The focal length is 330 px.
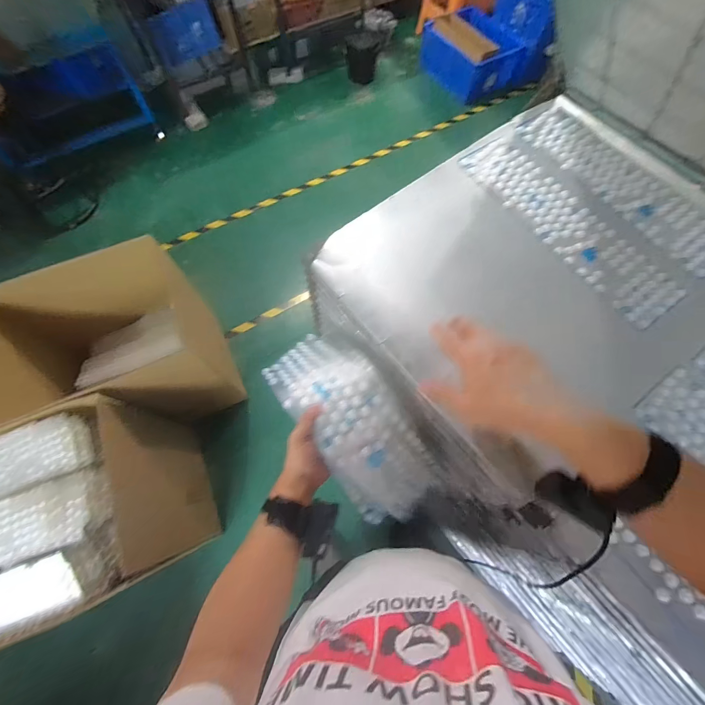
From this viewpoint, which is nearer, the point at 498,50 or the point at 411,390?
the point at 411,390

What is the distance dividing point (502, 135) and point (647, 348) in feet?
1.519

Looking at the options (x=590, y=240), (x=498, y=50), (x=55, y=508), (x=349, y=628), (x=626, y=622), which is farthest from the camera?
(x=498, y=50)

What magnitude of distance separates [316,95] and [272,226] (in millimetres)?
1037

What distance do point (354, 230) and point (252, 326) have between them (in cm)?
124.3

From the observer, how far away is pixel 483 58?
6.775ft

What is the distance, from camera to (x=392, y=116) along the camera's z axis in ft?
7.889

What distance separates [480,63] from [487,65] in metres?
0.056

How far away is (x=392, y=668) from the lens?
265 millimetres

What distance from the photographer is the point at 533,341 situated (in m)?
0.513

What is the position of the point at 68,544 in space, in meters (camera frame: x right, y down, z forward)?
(-0.660, 0.445, 0.776)

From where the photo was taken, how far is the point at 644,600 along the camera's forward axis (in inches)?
15.29

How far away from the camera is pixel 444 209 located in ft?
1.971

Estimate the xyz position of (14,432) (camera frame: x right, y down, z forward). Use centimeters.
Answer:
(-92.8, 22.1, 91.7)

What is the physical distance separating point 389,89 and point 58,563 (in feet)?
9.613

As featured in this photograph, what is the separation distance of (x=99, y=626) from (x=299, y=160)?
2729 millimetres

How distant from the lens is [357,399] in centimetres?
48.2

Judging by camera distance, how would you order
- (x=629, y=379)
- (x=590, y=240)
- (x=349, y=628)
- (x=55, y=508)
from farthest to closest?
1. (x=55, y=508)
2. (x=590, y=240)
3. (x=629, y=379)
4. (x=349, y=628)

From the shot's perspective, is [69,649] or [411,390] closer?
[411,390]

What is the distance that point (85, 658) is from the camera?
3.647ft

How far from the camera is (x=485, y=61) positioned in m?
2.061

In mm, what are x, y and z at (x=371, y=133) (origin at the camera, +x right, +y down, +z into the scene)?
(140, -1628, 2477)
